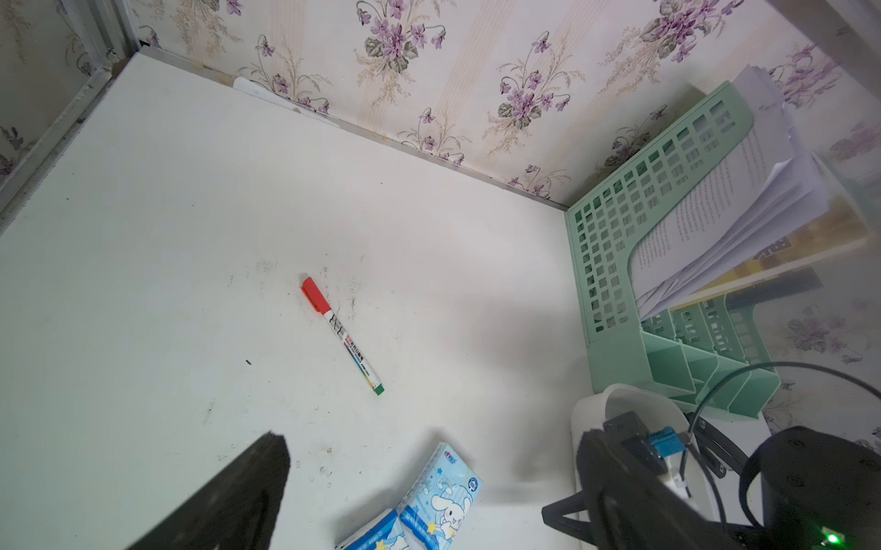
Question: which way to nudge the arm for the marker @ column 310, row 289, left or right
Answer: left

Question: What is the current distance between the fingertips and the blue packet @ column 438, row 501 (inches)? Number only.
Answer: 9.6

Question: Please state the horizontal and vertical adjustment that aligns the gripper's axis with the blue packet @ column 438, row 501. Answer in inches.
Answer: right by 0.1; down by 8.7

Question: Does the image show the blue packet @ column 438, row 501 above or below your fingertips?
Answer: below

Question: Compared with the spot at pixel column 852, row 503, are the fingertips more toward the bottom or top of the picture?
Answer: top

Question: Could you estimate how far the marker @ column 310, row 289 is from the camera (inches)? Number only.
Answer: 13.4

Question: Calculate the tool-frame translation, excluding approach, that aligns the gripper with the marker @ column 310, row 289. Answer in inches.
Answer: left by 5.4; down by 3.2

